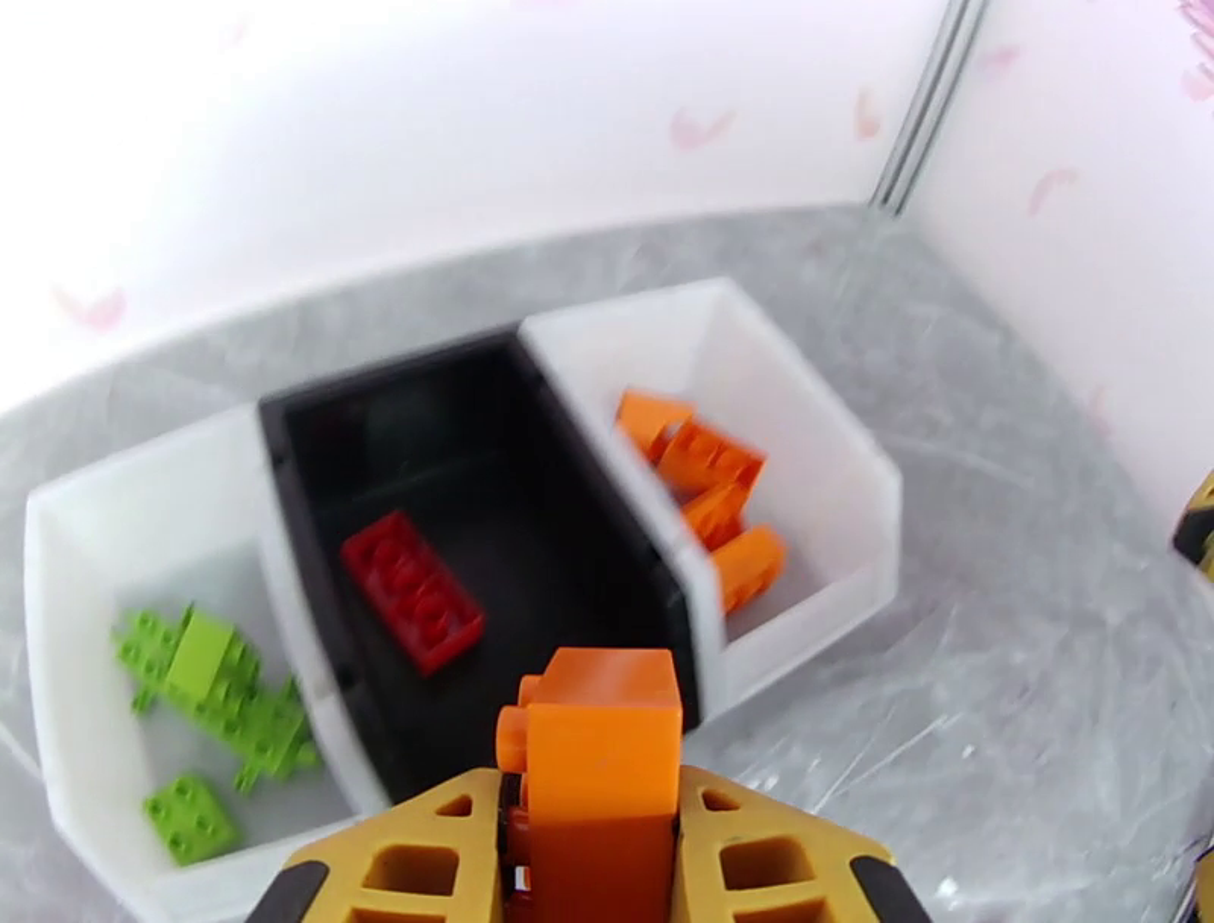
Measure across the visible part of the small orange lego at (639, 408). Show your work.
Real size ≈ 2.9 cm
Opposite edges: (623, 395), (669, 431)
Size in the image = √((669 − 623)² + (431 − 395)²) = 58 px
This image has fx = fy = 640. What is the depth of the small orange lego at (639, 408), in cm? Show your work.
Depth = focal length × real size ÷ size in the image = 640 × 2.9 ÷ 58 = 32.0 cm
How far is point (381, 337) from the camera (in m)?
0.370
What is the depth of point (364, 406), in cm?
25.4
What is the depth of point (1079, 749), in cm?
26.8
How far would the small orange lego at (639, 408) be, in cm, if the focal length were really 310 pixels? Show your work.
Depth = focal length × real size ÷ size in the image = 310 × 2.9 ÷ 58 = 15.5 cm
